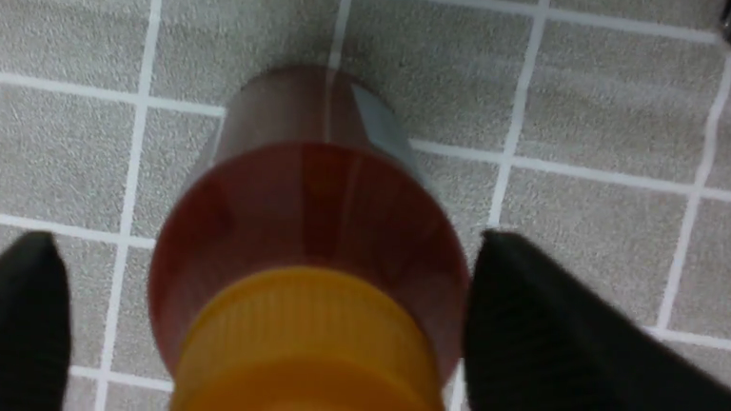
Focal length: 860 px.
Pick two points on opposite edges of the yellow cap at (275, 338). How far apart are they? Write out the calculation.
True span ≈ 2.7 cm
Opposite edges: (186, 338), (426, 338)
Apparent span = 426 − 186 = 240 px
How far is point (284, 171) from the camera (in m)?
0.126
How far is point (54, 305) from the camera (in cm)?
10.7
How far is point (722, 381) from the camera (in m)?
0.232
